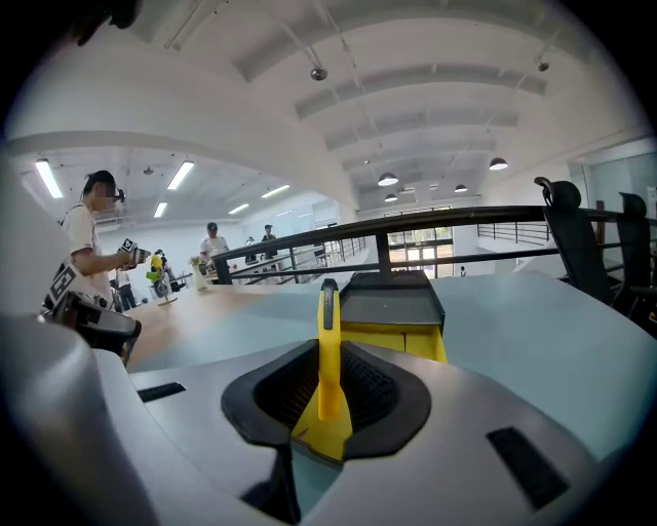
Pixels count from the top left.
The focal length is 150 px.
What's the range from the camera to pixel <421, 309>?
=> Pixel <421, 309> sits about 25.3 cm away.
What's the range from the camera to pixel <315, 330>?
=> Pixel <315, 330> sits about 37.4 cm away.
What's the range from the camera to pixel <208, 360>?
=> Pixel <208, 360> sits about 27.8 cm away.
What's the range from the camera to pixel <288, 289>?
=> Pixel <288, 289> sits about 77.0 cm away.
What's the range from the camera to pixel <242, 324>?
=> Pixel <242, 324> sits about 45.6 cm away.
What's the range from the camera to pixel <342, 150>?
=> Pixel <342, 150> sits about 398.1 cm away.
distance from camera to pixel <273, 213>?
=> Around 558.9 cm.
